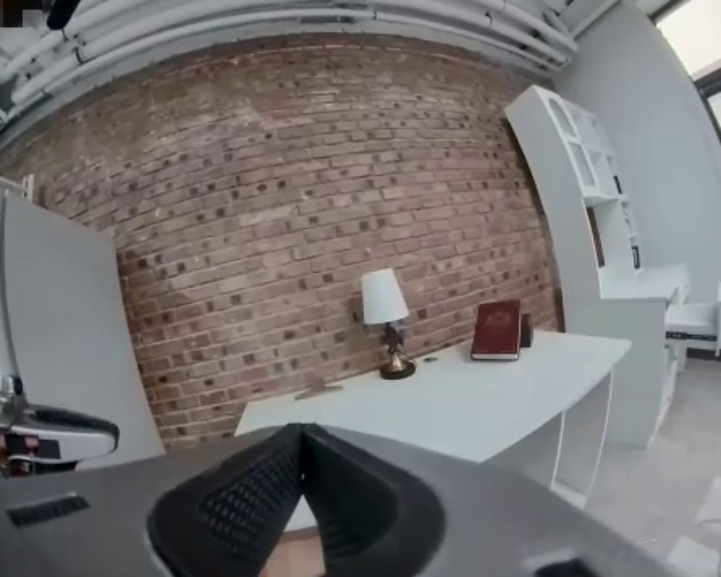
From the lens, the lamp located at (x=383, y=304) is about thirty-two inches away.
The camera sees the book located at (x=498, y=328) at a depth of thirty-two inches.
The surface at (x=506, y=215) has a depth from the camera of forty-eight inches.
